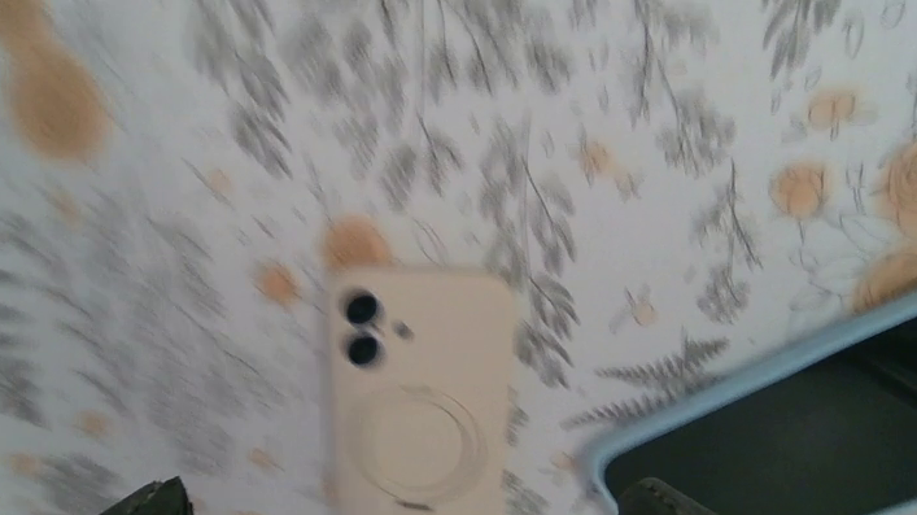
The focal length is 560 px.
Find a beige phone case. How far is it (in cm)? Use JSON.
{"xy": [423, 402], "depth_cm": 24.7}
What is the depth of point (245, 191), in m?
0.231
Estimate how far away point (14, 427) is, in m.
0.297
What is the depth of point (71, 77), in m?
0.230
